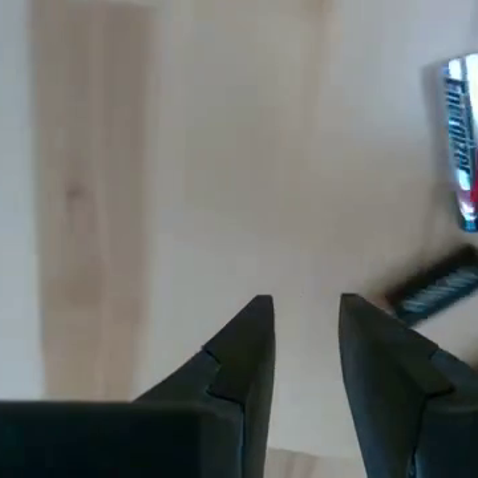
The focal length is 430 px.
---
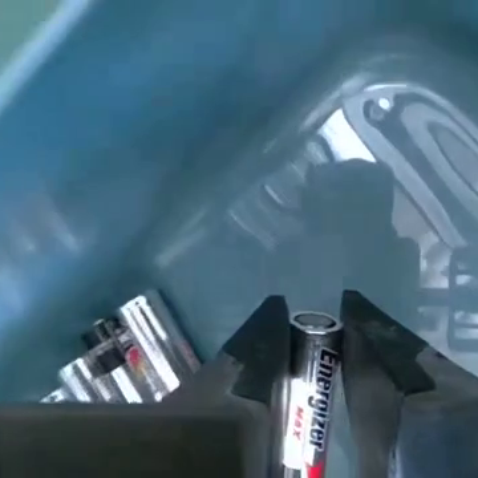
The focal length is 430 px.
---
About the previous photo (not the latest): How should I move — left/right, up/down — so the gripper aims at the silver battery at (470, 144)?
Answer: 51 mm to the right and 39 mm up
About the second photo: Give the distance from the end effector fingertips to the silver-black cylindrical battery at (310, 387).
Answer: roughly 24 mm
